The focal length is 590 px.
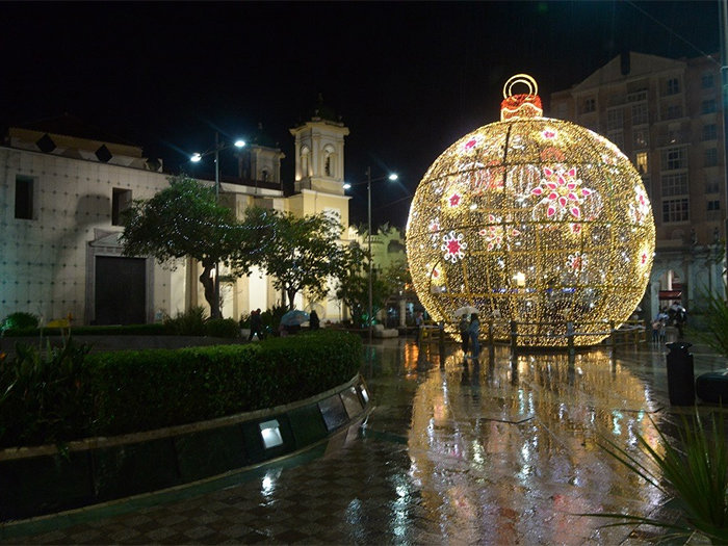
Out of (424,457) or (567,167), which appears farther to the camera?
(567,167)

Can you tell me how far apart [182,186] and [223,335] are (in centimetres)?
929

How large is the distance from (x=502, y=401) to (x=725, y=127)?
6383mm

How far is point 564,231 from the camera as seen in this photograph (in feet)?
52.5

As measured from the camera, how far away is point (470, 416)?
30.4 feet

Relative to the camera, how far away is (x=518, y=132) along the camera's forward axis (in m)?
17.0

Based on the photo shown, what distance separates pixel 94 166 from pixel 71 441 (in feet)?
91.6

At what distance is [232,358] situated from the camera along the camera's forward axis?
22.6 feet

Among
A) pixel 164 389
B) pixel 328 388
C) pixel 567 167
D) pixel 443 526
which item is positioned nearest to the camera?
pixel 443 526

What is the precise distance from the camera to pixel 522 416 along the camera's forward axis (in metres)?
9.16

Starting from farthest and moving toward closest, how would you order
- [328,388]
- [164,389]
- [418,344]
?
[418,344], [328,388], [164,389]

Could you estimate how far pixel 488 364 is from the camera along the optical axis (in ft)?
52.3

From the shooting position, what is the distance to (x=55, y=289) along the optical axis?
28.3 metres

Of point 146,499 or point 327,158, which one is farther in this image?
point 327,158

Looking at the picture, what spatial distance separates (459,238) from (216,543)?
1340 centimetres

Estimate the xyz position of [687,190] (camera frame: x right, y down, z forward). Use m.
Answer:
(25.77, -6.54, 47.03)

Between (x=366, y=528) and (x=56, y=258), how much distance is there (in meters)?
28.0

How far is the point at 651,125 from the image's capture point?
4916cm

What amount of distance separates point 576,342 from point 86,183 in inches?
969

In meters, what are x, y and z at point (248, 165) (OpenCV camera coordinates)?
(-9.87, -9.12, 50.31)

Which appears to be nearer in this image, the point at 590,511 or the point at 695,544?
the point at 695,544

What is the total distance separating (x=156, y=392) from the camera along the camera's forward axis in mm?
6148

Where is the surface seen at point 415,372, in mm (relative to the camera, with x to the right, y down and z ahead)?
(1286, 2495, 14773)
